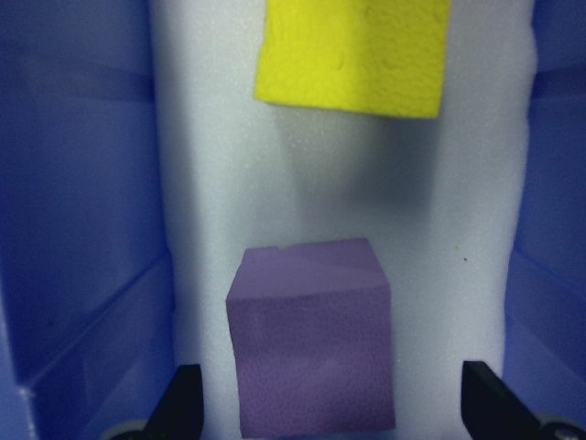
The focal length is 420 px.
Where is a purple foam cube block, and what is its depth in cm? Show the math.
Location: (312, 347)
Edge pixels: (232, 346), (391, 333)
Apparent span = sqrt((391 - 232)**2 + (346 - 333)**2) = 160 px
Physical span ~ 5.7 cm
Distance from the camera = focal length * physical span / apparent span = 420 * 5.7 / 160 = 15.0 cm
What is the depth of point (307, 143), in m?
0.194
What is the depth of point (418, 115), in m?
0.131
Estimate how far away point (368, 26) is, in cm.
12.6
